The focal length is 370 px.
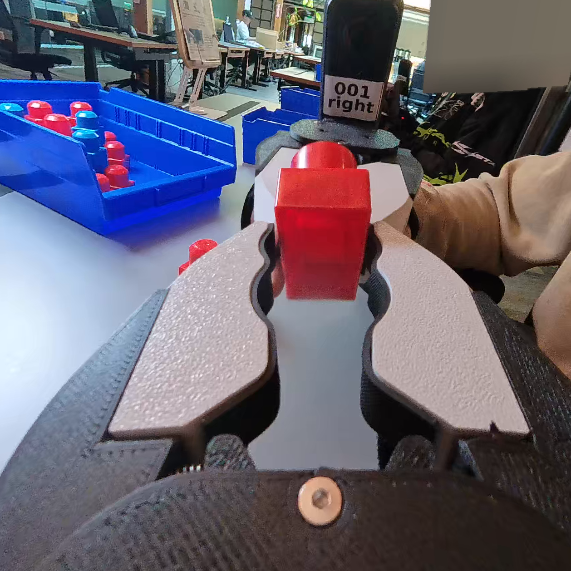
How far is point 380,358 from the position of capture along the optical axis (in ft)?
0.249

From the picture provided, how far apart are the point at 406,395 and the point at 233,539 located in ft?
0.118

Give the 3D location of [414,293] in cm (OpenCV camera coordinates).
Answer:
(3.4, 0.2, 9.1)

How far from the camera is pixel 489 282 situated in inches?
16.19

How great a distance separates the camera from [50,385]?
257 mm

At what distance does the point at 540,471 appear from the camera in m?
0.056

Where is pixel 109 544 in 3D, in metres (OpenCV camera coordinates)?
(-0.021, 0.032, 0.052)

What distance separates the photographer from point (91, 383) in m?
0.076

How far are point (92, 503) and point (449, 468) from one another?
0.057 metres

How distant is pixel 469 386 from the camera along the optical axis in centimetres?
6.9

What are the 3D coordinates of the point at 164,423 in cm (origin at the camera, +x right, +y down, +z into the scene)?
(-2.0, 2.3, 6.9)

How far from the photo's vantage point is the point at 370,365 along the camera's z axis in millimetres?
75

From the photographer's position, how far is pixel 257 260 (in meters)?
0.106

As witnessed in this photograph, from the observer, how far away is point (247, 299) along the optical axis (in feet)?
0.305
